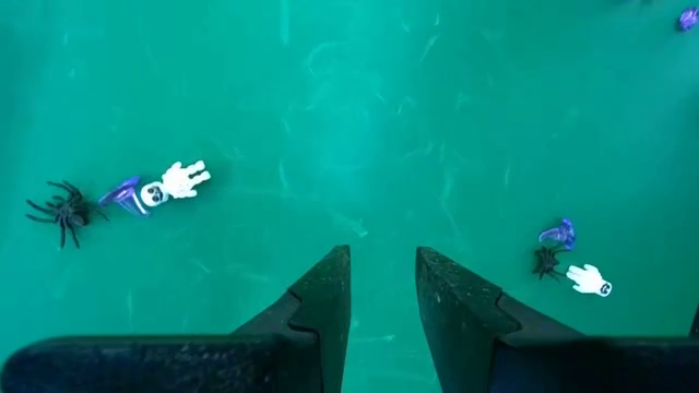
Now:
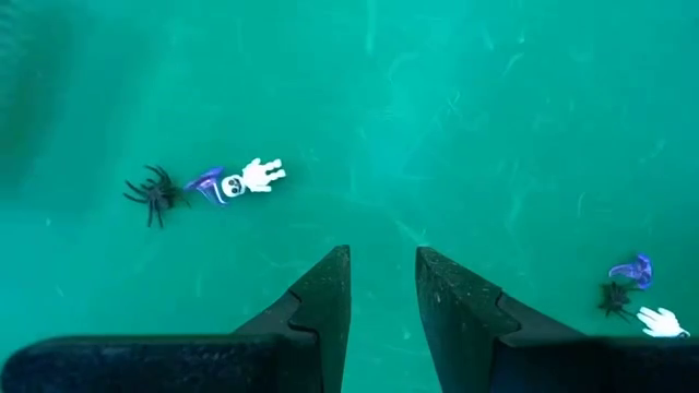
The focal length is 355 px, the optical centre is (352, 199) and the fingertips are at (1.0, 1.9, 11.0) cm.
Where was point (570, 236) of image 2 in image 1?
[501, 208]
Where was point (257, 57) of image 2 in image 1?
[163, 55]
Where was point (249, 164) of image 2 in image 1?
[169, 169]
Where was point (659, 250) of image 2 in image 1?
[578, 214]
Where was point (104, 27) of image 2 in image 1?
out of view
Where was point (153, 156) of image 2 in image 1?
[56, 170]
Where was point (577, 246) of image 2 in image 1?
[508, 217]
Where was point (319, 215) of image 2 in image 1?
[251, 215]
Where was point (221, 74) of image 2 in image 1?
[124, 76]
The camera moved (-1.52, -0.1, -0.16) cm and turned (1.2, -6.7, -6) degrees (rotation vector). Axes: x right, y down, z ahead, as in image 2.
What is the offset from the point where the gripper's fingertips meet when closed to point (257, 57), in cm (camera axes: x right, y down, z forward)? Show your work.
In image 1: (163, 55)
Lens distortion: small
Without the rotation = (163, 55) rotated by (-1.2, 6.7, 6) degrees = (229, 55)
Shift in x = 229 − 257 = -28 px
Pixels from centre = 229 − 352 = -123 px
Depth = (focal length × move right − pixels from centre × move ahead) ÷ shift = (355 × (-1.52) − (-123) × (-0.16)) ÷ (-28) = (-539.6 − 19.68) ÷ (-28) = -559.28 ÷ (-28) = 20.0 cm
Right of the camera = (x − centre x) × depth ÷ focal length = (257 − 352) × 20.0 ÷ 355 = -5.4 cm
Down from the camera = (y − centre y) × depth ÷ focal length = (57 − 199) × 20.0 ÷ 355 = -8.0 cm
Offset = (right, down, depth) − fingertips = (-5.4, -8.0, 20.0) − (1.0, 1.9, 11.0) = (-6.4, -9.9, 9.0) cm
If I closed now, would that point be between the fingertips? no
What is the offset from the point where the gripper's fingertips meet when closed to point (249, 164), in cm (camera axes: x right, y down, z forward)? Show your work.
In image 1: (169, 169)
Lens distortion: small
Without the rotation = (169, 169) rotated by (-1.2, 6.7, 6) degrees = (222, 162)
Shift in x = 222 − 249 = -27 px
Pixels from centre = 222 − 352 = -130 px
Depth = (focal length × move right − pixels from centre × move ahead) ÷ shift = (355 × (-1.52) − (-130) × (-0.16)) ÷ (-27) = (-539.6 − 20.8) ÷ (-27) = -560.4 ÷ (-27) = 20.8 cm
Right of the camera = (x − centre x) × depth ÷ focal length = (249 − 352) × 20.8 ÷ 355 = -6.0 cm
Down from the camera = (y − centre y) × depth ÷ focal length = (164 − 199) × 20.8 ÷ 355 = -2.1 cm
Offset = (right, down, depth) − fingertips = (-6.0, -2.1, 20.8) − (1.0, 1.9, 11.0) = (-7.0, -4.0, 9.8) cm
If I closed now, would that point be between the fingertips? no
